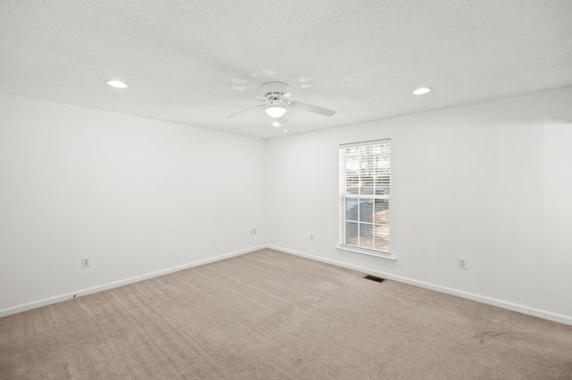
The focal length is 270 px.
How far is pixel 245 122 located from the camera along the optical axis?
14.1 feet

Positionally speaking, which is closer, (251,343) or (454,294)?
(251,343)

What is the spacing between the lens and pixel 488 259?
10.6ft

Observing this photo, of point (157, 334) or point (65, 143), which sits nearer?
point (157, 334)

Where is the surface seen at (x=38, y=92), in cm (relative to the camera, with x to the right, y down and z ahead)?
(-268, -105, 286)

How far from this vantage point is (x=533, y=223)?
9.73ft

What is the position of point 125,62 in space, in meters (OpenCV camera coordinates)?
(-1.30, -1.03, 2.14)

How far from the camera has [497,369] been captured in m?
2.08

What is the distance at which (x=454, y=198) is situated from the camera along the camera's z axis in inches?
137

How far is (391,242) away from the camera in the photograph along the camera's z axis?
4062 millimetres

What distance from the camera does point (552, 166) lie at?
2849mm

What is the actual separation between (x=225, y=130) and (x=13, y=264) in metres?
3.35

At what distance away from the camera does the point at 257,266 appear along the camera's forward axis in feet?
15.0

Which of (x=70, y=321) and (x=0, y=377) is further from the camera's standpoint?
(x=70, y=321)

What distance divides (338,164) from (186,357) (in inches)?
138

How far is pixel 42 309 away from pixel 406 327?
4.00m

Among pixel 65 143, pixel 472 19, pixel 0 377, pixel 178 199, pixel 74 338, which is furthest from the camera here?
pixel 178 199

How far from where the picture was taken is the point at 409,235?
389 centimetres

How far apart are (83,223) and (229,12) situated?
130 inches

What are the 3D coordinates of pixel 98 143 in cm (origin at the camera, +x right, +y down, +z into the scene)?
(-250, -62, 354)

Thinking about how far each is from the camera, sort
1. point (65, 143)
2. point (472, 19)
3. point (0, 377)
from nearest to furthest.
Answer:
point (472, 19)
point (0, 377)
point (65, 143)

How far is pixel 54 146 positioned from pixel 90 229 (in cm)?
110

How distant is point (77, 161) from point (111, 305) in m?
1.84
